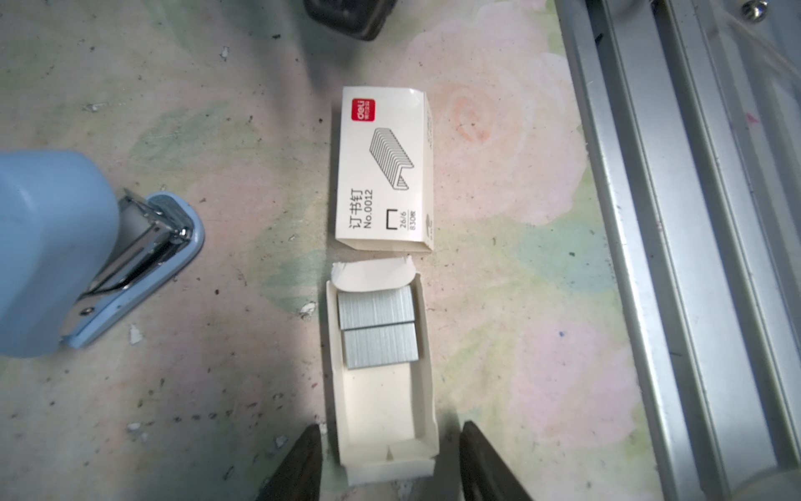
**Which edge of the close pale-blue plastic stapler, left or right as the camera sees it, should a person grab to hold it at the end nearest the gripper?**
Right.

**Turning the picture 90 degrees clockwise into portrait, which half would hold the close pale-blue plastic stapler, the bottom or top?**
Top.

